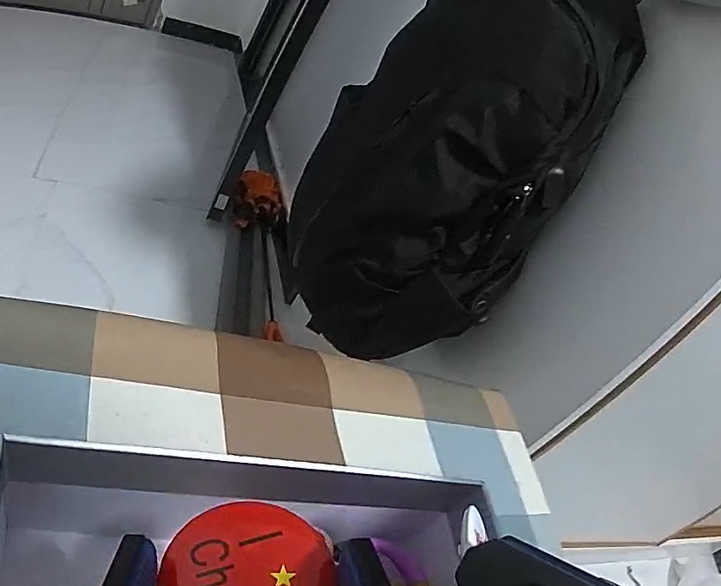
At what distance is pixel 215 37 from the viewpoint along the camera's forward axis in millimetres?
2142

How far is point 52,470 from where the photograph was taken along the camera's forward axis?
13.2cm

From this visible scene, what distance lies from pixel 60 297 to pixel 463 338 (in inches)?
24.42

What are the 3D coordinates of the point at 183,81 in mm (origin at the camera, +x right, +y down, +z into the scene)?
(-561, -764, 1697)

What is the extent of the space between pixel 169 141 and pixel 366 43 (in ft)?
2.00

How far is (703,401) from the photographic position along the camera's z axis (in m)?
0.50

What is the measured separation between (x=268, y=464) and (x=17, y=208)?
95.9 cm

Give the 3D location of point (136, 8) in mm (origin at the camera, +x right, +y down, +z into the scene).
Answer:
(-855, -1295, 1950)

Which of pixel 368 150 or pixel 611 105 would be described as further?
pixel 368 150

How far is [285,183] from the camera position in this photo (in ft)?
3.99

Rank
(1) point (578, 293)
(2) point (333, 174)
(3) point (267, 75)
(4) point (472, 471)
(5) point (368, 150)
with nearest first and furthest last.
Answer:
(4) point (472, 471)
(1) point (578, 293)
(5) point (368, 150)
(2) point (333, 174)
(3) point (267, 75)

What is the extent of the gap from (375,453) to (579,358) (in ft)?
0.86

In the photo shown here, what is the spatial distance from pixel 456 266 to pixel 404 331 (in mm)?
87

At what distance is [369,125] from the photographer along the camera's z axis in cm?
53.3

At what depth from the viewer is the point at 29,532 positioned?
150 mm

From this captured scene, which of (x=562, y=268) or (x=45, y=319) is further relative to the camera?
(x=562, y=268)

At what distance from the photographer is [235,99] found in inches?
69.71

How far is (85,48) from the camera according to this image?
5.251 feet

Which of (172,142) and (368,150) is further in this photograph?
(172,142)

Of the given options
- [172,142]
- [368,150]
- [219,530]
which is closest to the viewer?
[219,530]

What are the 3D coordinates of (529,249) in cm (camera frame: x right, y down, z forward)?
(17.4, -5.0, 53.3)

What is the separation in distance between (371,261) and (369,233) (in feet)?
0.09

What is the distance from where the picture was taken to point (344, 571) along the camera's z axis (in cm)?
10.3
